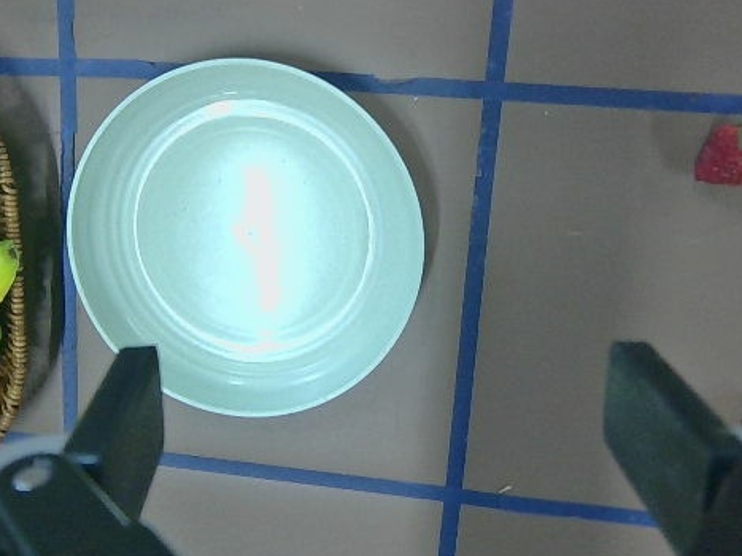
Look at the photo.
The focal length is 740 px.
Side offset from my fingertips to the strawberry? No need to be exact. right: 18 cm
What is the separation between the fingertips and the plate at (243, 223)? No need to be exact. 26 cm
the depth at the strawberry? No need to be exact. 35 cm
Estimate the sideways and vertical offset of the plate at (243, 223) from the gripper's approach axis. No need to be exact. left: 6 cm, down: 4 cm
